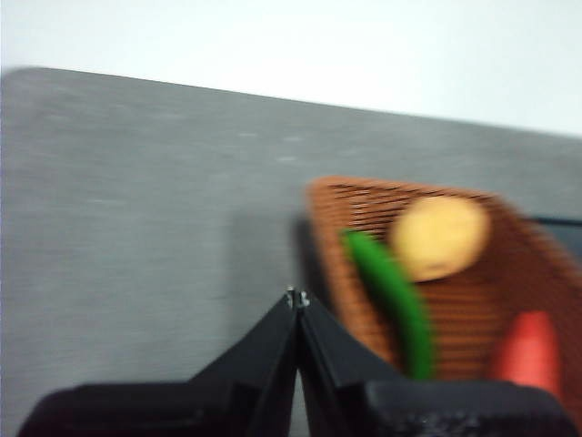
If the gripper visits the carrot at pixel <532, 350> and then comes home, is the homeward part of the trip rightward as seen from the wrist camera?
Answer:
No.
Exchanging the carrot at pixel <532, 350> with the long green vegetable at pixel <396, 305>, does the carrot at pixel <532, 350> travel toward the image's right or left side?
Answer:
Left.
